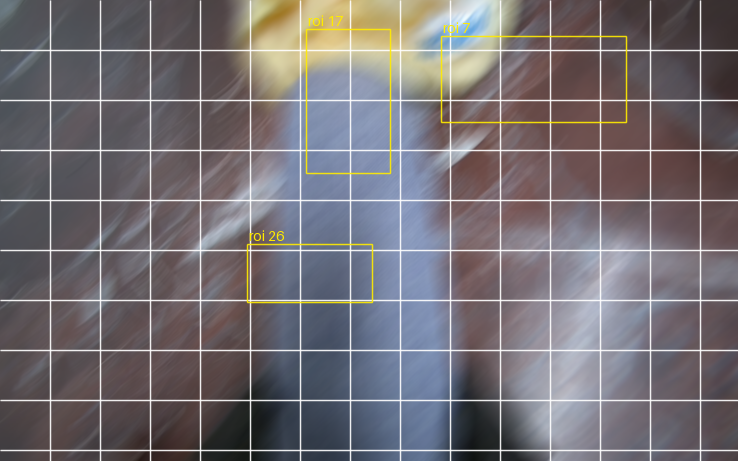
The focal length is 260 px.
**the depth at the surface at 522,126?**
0.120 m

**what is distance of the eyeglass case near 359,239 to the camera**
0.081 m

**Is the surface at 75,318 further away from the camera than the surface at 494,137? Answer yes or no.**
yes

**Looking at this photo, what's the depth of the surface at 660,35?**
0.112 m

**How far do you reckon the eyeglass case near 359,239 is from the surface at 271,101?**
0.133 m

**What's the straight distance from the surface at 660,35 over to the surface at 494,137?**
0.078 m

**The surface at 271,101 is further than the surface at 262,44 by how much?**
0.038 m

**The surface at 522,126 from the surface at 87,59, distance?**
0.372 m

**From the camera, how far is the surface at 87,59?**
0.242 m

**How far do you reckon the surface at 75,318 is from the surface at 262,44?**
0.213 m

